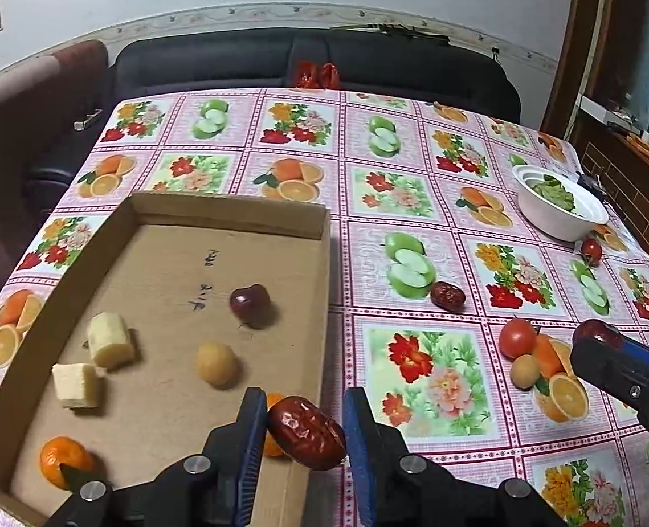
What distance separates pixel x=162, y=154 from the camera?
Answer: 42.0 centimeters
Compute the depth of pixel x=104, y=424 in camera coordinates.
Answer: 17.8 centimeters
How far is it from pixel x=162, y=154 over to pixel x=33, y=423?
Answer: 36.3 centimeters
Which has more distance from the camera: pixel x=33, y=423 or pixel x=150, y=262?
Answer: pixel x=150, y=262
How far does the camera sit from pixel x=431, y=302?
Answer: 29.5 centimeters
